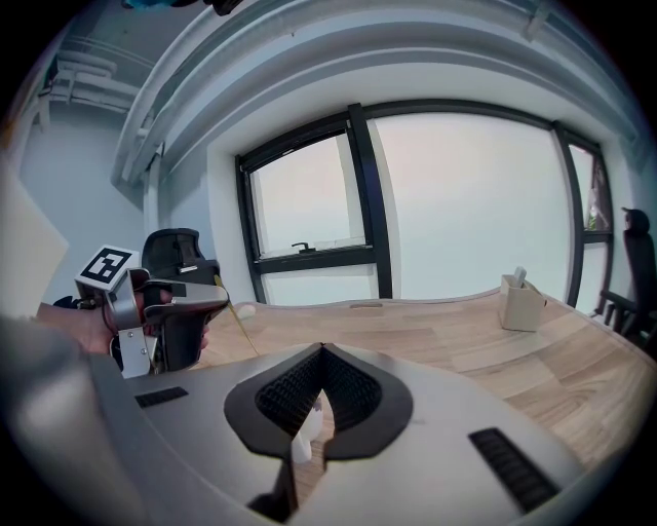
If I drew a straight line from the point at (215, 311) to the point at (244, 321), how long would it be? (in centimetres) A rough figure will do. Format: JSON

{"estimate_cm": 42}

Give me the range from the camera to the point at (231, 239). (in centimetres) A rough figure will do. Format: JSON

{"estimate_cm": 91}

Give the depth of the point at (345, 305) relative to the camera. (in centimetres) A rough figure will do. Format: JSON

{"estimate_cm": 57}

What is the depth value of the point at (244, 321)? (in centimetres) A rough figure will do. Format: JSON

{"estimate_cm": 54}

what is distance between the point at (237, 305) and the point at (370, 226)
(in centimetres) A rough figure will do. Format: JSON

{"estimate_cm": 81}

What's the camera's distance to the point at (237, 305)? (in centimetres) A rough figure will do. Format: JSON

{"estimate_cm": 74}

please estimate depth for the point at (303, 250)
(in centimetres) A rough figure will do. Format: JSON

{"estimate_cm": 97}

Tell me how far into the scene the point at (215, 311) sits, measured from the camera. (in centimetres) A rough figure will do. Format: JSON

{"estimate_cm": 18}

